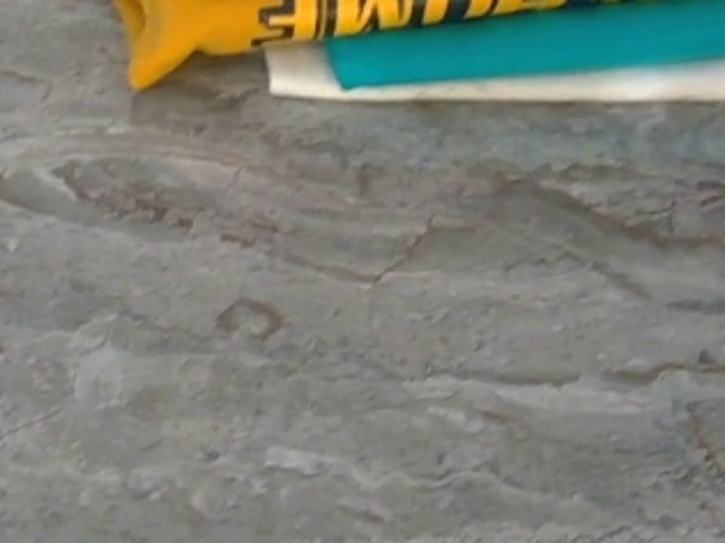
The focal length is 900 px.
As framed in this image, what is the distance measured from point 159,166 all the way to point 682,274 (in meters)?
0.13

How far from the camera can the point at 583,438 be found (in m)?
0.20

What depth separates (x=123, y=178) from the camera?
0.743ft

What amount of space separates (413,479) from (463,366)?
0.102 feet

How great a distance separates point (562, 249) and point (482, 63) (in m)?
0.06

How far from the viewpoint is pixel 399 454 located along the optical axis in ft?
0.61

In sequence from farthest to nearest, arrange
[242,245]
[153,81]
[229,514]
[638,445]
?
[153,81], [242,245], [638,445], [229,514]

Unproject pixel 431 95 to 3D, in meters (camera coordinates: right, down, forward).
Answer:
(0.019, -0.049, 0.258)

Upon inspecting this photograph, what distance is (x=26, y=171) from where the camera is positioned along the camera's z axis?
22.3 centimetres

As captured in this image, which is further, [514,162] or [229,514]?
[514,162]

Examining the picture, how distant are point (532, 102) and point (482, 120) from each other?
1.8cm

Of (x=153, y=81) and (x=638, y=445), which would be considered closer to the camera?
(x=638, y=445)

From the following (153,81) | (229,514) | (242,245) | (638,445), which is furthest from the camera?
(153,81)

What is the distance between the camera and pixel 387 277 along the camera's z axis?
21.8cm

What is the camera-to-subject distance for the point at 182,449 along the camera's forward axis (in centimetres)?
17.9

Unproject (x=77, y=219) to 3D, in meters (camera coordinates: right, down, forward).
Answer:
(-0.070, -0.013, 0.215)

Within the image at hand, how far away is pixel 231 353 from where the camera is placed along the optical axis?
0.20 m

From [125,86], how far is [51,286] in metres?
0.07

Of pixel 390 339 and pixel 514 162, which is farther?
pixel 514 162

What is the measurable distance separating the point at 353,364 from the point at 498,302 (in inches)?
1.57

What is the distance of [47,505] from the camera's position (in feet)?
0.55

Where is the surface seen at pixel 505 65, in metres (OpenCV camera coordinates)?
(0.038, -0.056, 0.253)

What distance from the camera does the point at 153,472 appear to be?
17.5cm
